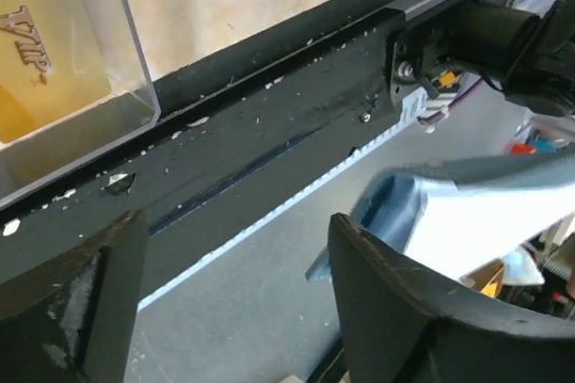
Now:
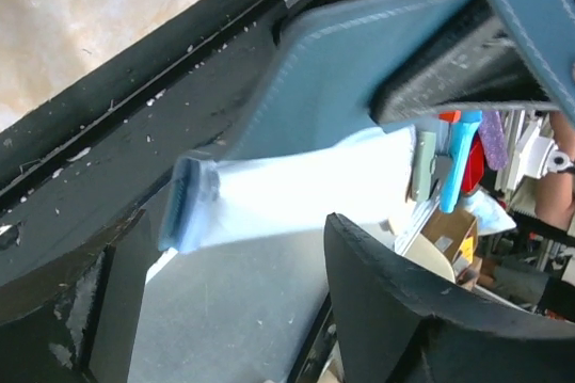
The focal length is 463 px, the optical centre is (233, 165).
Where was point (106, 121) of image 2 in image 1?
[223, 95]
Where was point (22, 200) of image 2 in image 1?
[142, 153]
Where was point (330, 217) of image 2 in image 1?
moved
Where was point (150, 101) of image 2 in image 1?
[268, 85]
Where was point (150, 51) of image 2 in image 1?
[276, 37]
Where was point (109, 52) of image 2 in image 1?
[247, 31]
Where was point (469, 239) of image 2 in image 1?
[493, 285]
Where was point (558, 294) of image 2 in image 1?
hidden
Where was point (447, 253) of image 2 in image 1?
hidden
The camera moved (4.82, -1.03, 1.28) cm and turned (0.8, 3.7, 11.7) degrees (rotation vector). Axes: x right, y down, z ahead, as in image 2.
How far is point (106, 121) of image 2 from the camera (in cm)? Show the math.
Same point in image 1: (223, 95)
Lens distortion: small
Corrected for the turn = (223, 95) rotated by (-0.8, -3.7, -11.7) degrees = (180, 108)
Parallax in x = 180 - 106 = 74 px
Pixels from centre = 180 - 233 = -53 px
Depth = (focal length × move right - pixels from centre × move ahead) / parallax = (463 × 4.82 - (-53) × 1.28) / 74 = (2231.66 - (-67.84)) / 74 = 2299.5 / 74 = 31.1 cm
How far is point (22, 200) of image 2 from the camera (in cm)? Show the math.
Same point in image 1: (142, 153)
Lens distortion: small
Corrected for the turn = (142, 153) rotated by (-0.8, -3.7, -11.7) degrees = (111, 181)
Parallax in x = 111 - 22 = 89 px
Pixels from centre = 111 - 233 = -122 px
Depth = (focal length × move right - pixels from centre × move ahead) / parallax = (463 × 4.82 - (-122) × 1.28) / 89 = (2231.66 - (-156.16)) / 89 = 2387.82 / 89 = 26.8 cm
